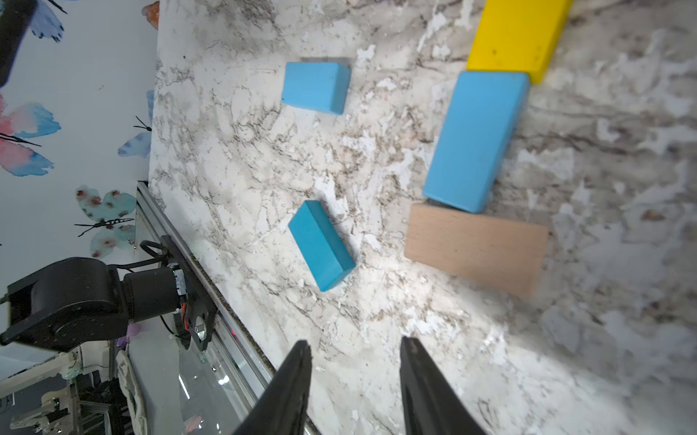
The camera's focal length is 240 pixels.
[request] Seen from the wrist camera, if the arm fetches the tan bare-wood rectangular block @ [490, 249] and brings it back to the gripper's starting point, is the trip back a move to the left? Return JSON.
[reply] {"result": "yes"}
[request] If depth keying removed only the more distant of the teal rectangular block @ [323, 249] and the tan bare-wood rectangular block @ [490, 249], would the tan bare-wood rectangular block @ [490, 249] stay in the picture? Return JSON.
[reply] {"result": "yes"}
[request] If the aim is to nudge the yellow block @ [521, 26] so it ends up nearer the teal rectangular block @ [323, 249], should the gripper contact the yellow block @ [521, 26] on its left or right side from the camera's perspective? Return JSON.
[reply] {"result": "right"}
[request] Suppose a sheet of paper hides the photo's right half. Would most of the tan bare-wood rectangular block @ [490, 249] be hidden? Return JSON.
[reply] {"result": "yes"}
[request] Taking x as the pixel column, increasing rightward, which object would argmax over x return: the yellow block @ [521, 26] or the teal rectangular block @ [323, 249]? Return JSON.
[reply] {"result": "the yellow block"}
